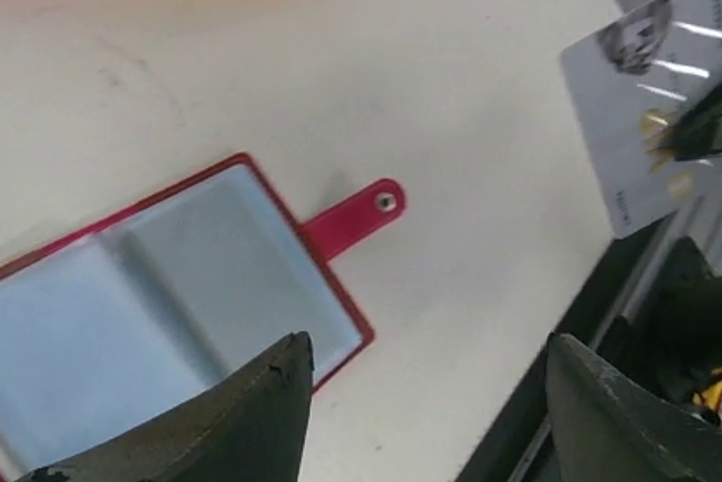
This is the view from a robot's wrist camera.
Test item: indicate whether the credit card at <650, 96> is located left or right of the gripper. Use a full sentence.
Measured against the claw, the credit card at <650, 96> lies right.
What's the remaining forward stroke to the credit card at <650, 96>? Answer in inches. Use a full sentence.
In the gripper's forward direction, the gap from the tips to the credit card at <650, 96> measures 3.6 inches.
